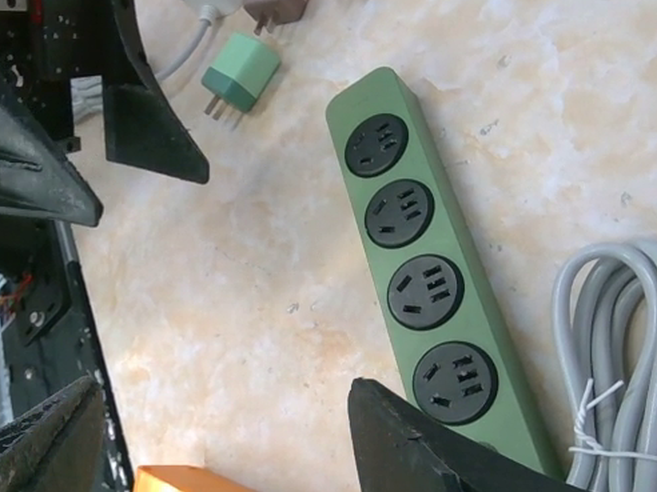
(1) Which side of the plug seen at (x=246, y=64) needs a block so the green power strip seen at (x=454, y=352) can't slide sideways into it, right or left, from the camera's view?
Solution: right
(2) If x-coordinates increased from the right edge toward the left edge, would the green power strip have a higher x-coordinate than the plug?
Solution: no
(3) If the camera moved only as far as the green power strip is away, would it still fall short of the plug?
Solution: yes
